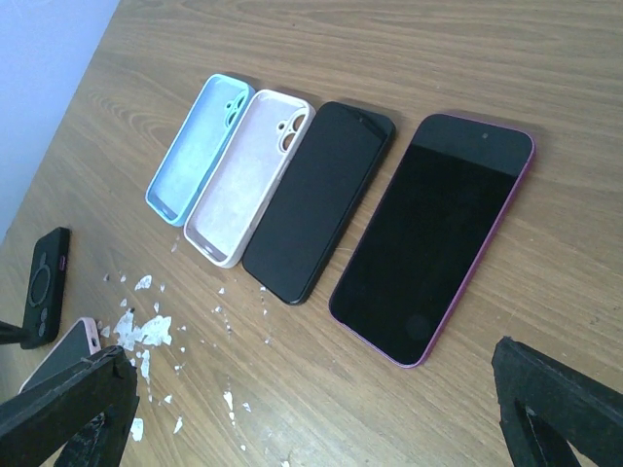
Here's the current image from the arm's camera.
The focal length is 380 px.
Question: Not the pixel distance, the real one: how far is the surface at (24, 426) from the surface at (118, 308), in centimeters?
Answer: Looks like 37.2 cm.

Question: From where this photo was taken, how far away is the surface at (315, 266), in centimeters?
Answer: Close to 26.2 cm.

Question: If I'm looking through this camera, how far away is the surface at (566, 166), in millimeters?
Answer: Close to 199 mm.

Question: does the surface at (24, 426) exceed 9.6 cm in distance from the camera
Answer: nope

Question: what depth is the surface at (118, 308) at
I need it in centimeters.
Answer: The surface at (118, 308) sits about 39.5 cm away.

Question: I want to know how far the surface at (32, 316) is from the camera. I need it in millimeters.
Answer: 474 mm from the camera.

